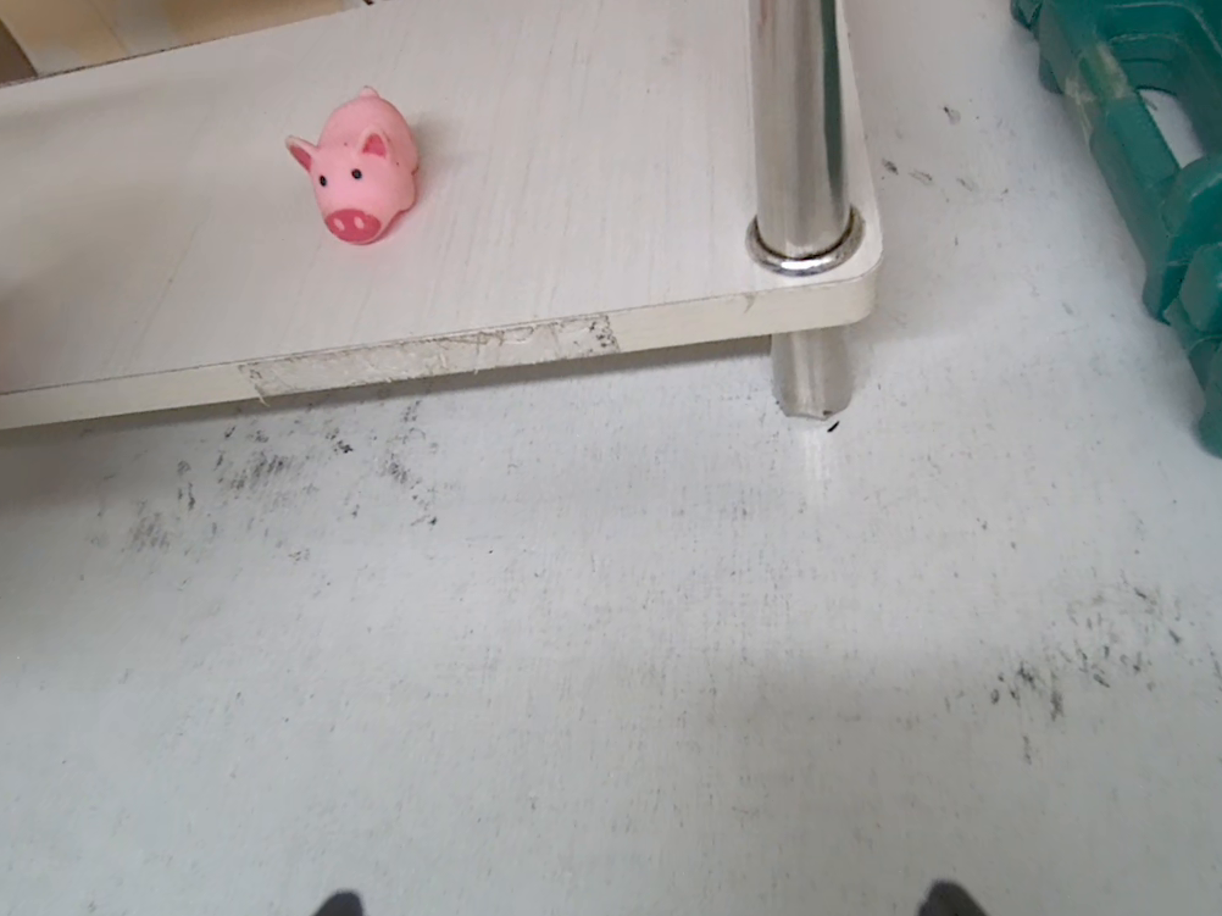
Before I do anything, I need to know how wide the rounded pink toy @ (x=357, y=165) is. Give it in inches.
Answer:
1.5
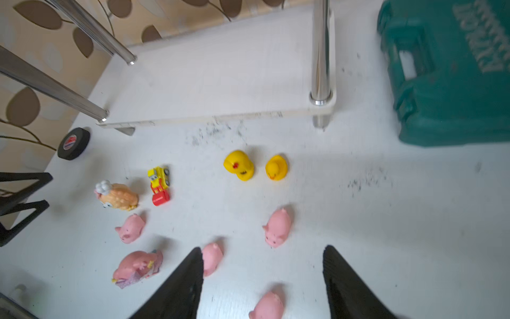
Before I do anything, I need to know how wide the yellow toy @ (x=238, y=164) is. Give it in inches.
Answer:
1.4
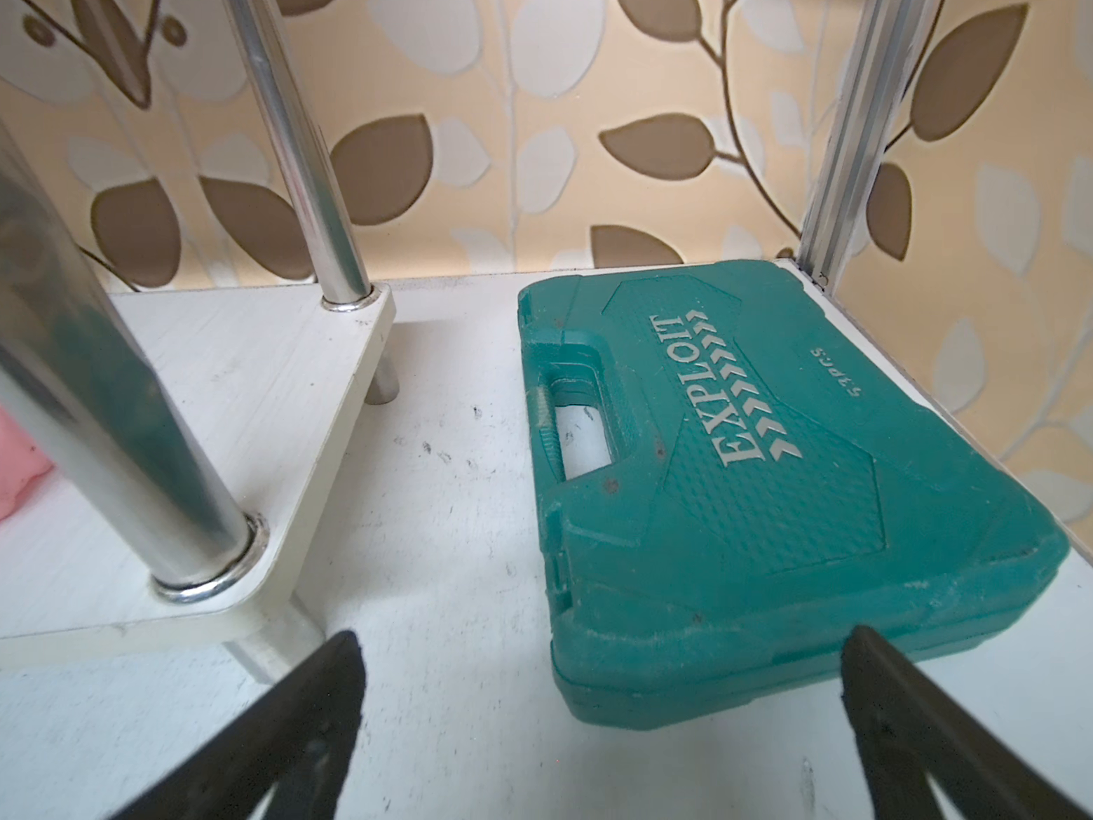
Before I do anything, I need to know how wide the green tool case @ (x=790, y=508) is. Give it in inches.
Answer:
7.1
